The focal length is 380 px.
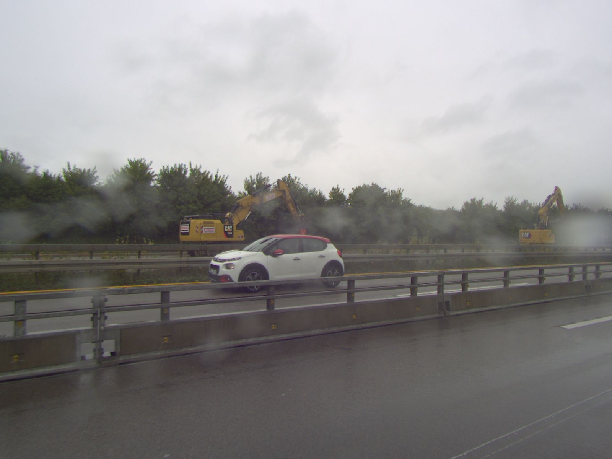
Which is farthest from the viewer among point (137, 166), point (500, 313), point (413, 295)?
point (137, 166)

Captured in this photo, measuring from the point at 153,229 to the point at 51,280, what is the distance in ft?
79.9

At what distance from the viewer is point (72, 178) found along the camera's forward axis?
32.6 m

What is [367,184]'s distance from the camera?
5050 centimetres

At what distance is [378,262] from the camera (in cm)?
1739

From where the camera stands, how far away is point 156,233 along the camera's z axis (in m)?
35.4

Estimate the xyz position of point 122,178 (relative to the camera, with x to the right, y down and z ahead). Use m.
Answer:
(-16.77, -4.50, 33.70)

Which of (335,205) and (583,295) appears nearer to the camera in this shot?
(583,295)

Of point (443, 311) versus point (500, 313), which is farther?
point (500, 313)

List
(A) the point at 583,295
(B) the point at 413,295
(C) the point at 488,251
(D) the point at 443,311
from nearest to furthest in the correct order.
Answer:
(B) the point at 413,295
(D) the point at 443,311
(A) the point at 583,295
(C) the point at 488,251

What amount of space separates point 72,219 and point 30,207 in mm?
3092

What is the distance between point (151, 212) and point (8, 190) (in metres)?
11.0

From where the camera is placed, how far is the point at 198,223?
79.3 feet

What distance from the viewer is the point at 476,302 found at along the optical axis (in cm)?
793

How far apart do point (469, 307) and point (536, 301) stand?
2.65 meters

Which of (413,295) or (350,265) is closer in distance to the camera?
(413,295)

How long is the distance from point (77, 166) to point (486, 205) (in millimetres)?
60957

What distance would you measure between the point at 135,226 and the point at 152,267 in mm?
23500

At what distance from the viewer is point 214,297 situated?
8639 mm

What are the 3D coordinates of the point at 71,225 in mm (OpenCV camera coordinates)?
(-20129, -358, 31378)

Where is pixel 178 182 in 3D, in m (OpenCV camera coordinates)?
(-12.80, -4.51, 37.22)

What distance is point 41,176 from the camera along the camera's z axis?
30.7m

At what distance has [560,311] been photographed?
9.51m
